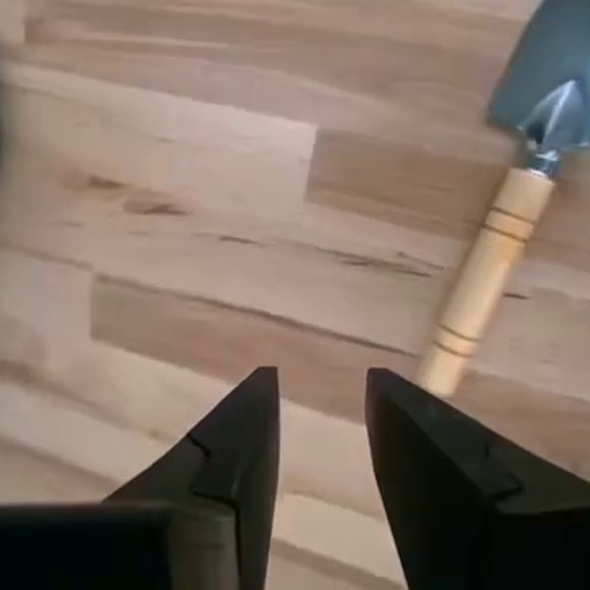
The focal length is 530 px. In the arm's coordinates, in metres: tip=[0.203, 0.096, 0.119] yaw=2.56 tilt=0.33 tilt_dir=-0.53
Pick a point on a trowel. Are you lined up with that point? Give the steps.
Trowel: pixel (571, 90)
Going straight down, the gripper lands at: (406, 233)
Error right in the picture ≈ 0.053 m
Error up in the picture ≈ 0.056 m
Picture right, in the arm's axes = (cos(yaw), sin(yaw)) = (cos(2.56), sin(2.56)) = (-0.836, 0.549)
Picture up, in the arm's axes = (-sin(yaw), cos(yaw)) = (-0.549, -0.836)
Move = error right × picture right + error up × picture up = 0.053 × (-0.836, 0.549) + 0.056 × (-0.549, -0.836) = (-0.075, -0.018) m
Target = tip + move = (0.203, 0.096) + (-0.075, -0.018) = (0.128, 0.078) m
Distance to move = √((-0.075)² + (-0.018)²) = 0.077 m
Lined up (within 0.02 m)? 0.077 ≥ 0.02, so no
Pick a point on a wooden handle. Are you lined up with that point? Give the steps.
Wooden handle: pixel (523, 195)
Going straight down, the gripper lands at: (406, 233)
Error right in the picture ≈ 0.042 m
Error up in the picture ≈ 0.019 m
Picture right, in the arm's axes = (cos(yaw), sin(yaw)) = (cos(2.56), sin(2.56)) = (-0.836, 0.549)
Picture up, in the arm's axes = (-sin(yaw), cos(yaw)) = (-0.549, -0.836)
Move = error right × picture right + error up × picture up = 0.042 × (-0.836, 0.549) + 0.019 × (-0.549, -0.836) = (-0.046, 0.007) m
Target = tip + move = (0.203, 0.096) + (-0.046, 0.007) = (0.157, 0.103) m
Distance to move = √((-0.046)² + 0.007²) = 0.047 m
Lined up (within 0.02 m)? 0.047 ≥ 0.02, so no
